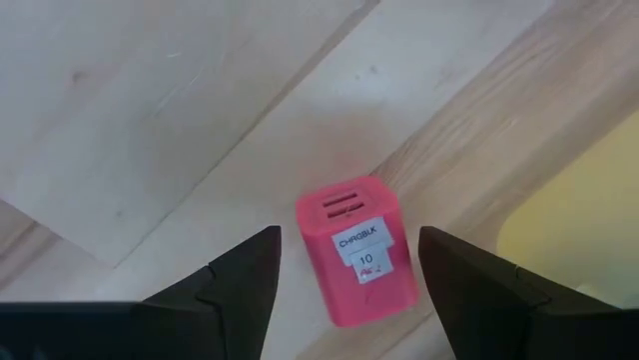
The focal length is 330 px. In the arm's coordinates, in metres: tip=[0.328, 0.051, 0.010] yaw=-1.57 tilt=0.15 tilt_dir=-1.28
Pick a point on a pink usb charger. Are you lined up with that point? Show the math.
Pink usb charger: at (349, 214)
Going straight down, the gripper lands at: (351, 237)
Offset right in the picture ≈ -0.002 m
Offset up in the picture ≈ 0.010 m
Picture right, in the arm's axes = (cos(yaw), sin(yaw)) = (cos(-1.57), sin(-1.57)) = (0.001, -1.000)
Picture up, in the arm's axes = (-sin(yaw), cos(yaw)) = (1.000, 0.001)
Move = offset right × picture right + offset up × picture up = -0.002 × (0.001, -1.000) + 0.010 × (1.000, 0.001) = (0.010, 0.002) m
New position = tip + move = (0.328, 0.051) + (0.010, 0.002) = (0.338, 0.053) m
Length of the move = √(0.010² + 0.002²) = 0.010 m
Lined up (within 0.02 m)? 0.010 < 0.02, so yes
